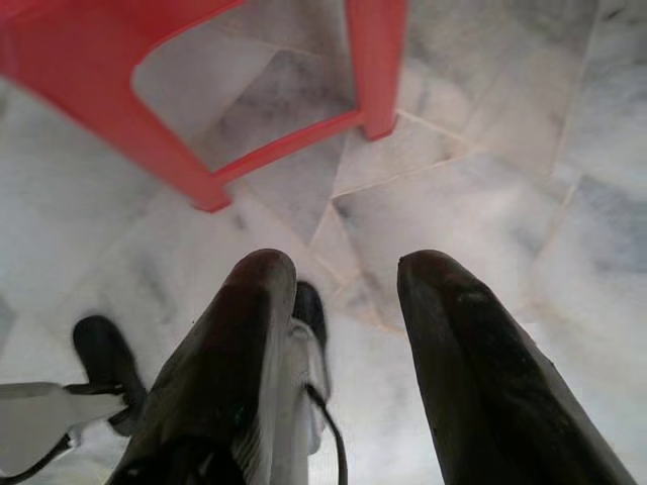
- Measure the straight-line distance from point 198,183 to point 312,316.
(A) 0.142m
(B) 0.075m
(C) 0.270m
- C
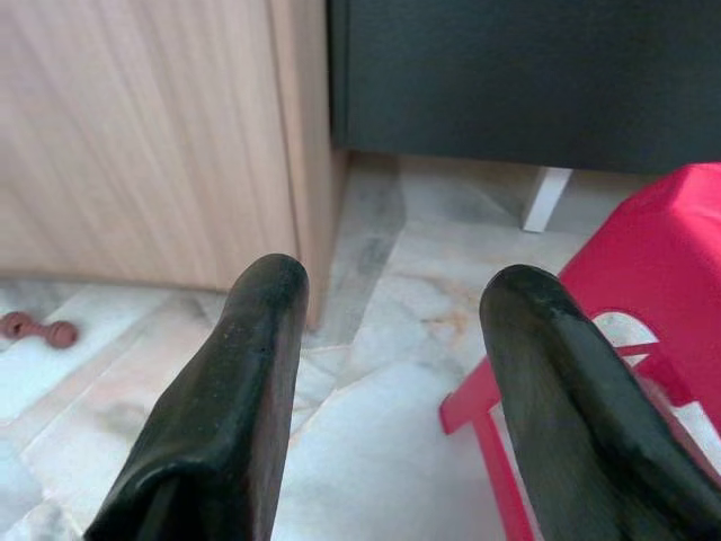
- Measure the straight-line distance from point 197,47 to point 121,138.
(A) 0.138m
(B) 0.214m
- A
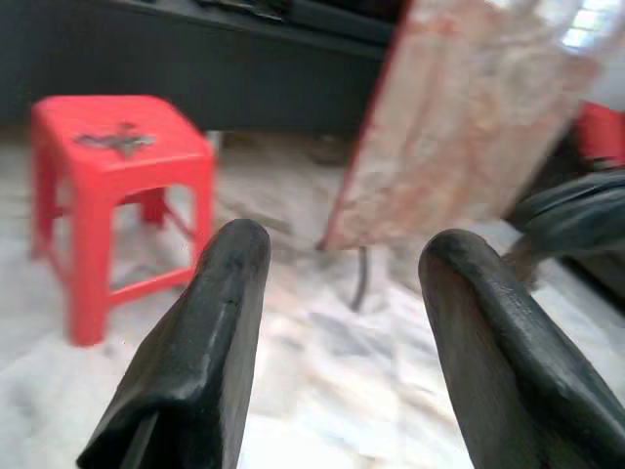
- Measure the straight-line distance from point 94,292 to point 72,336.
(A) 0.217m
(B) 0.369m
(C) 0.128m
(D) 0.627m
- C
